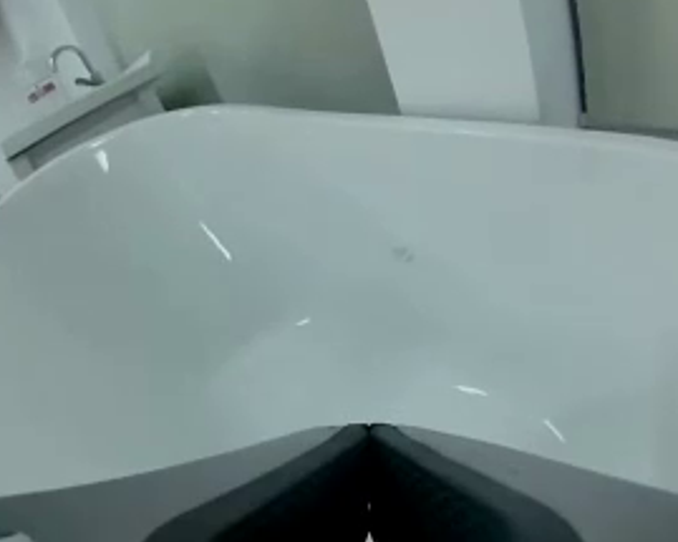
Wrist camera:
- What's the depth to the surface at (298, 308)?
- 0.860 m
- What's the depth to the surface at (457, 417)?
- 0.603 m
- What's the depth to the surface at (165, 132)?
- 0.886 m
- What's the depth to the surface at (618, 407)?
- 0.412 m
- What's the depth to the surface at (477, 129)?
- 0.423 m
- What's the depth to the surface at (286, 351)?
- 0.851 m
